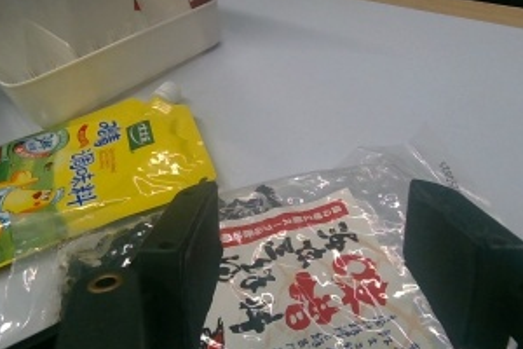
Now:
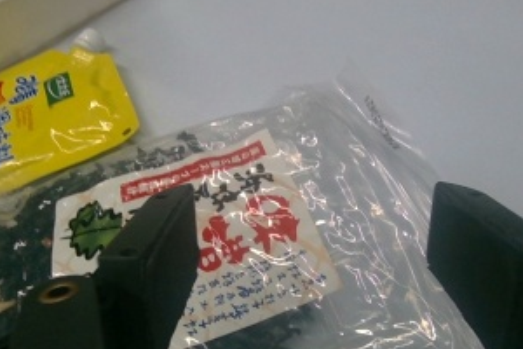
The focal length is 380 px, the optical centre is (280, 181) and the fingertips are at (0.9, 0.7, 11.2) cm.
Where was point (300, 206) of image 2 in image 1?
[388, 269]
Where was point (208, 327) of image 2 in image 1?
out of view
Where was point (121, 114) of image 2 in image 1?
[197, 163]
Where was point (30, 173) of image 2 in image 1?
[112, 213]
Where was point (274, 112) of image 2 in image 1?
[352, 172]
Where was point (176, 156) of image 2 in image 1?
[258, 209]
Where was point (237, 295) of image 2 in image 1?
out of view
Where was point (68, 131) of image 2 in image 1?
[148, 176]
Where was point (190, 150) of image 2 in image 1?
[270, 204]
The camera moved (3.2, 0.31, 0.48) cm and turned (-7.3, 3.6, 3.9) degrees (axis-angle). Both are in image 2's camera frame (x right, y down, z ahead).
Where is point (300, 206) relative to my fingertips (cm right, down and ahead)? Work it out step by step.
Match in image 1: (388, 269)
Lens distortion: small
Corrected for the turn = (388, 269) rotated by (7.3, -3.6, -3.9) degrees = (365, 212)
Parallax in x = 365 − 300 = 65 px
Pixels from centre = 365 − 280 = 85 px
Depth = (focal length × move right − pixels from centre × move ahead) ÷ parallax = (380 × 3.2 − 85 × 0.48) ÷ 65 = (1216 − 40.8) ÷ 65 = 1175.2 ÷ 65 = 18.1 cm
Right of the camera = (x − centre x) × depth ÷ focal length = (300 − 280) × 18.1 ÷ 380 = 1.0 cm
Down from the camera = (y − centre y) × depth ÷ focal length = (206 − 181) × 18.1 ÷ 380 = 1.2 cm
From the fingertips = (right, down, depth) − fingertips = (1.0, 1.2, 18.1) − (0.9, 0.7, 11.2) = (0.1, 0.5, 6.9) cm
Is that point where the fingertips would close? no
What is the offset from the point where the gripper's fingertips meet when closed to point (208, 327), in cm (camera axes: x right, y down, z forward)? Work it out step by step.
Match in image 1: out of view, so can't triangulate
Depth ≈ 15.4 cm
Right of the camera = (x − centre x) × depth ÷ focal length = (208 − 280) × 15.4 ÷ 380 = -2.9 cm
Down from the camera = (y − centre y) × depth ÷ focal length = (327 − 181) × 15.4 ÷ 380 = 5.9 cm
From the fingertips = (right, down, depth) − fingertips = (-2.9, 5.9, 15.4) − (0.9, 0.7, 11.2) = (-3.8, 5.2, 4.2) cm
Is that point where the fingertips would close? no
